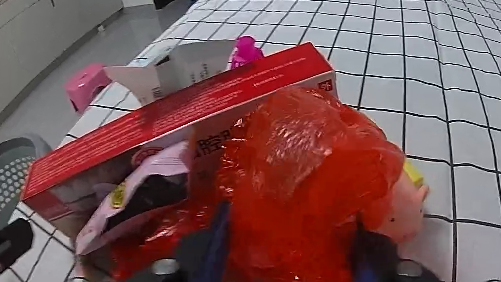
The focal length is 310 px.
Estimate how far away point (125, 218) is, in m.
0.12
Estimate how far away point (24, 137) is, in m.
0.30
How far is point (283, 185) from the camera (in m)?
0.10
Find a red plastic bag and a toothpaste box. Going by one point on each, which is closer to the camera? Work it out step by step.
Red plastic bag: at (304, 162), depth ≈ 9.8 cm
Toothpaste box: at (65, 185), depth ≈ 14.1 cm
Compare the depths: 9.8 < 14.1
Closer: red plastic bag
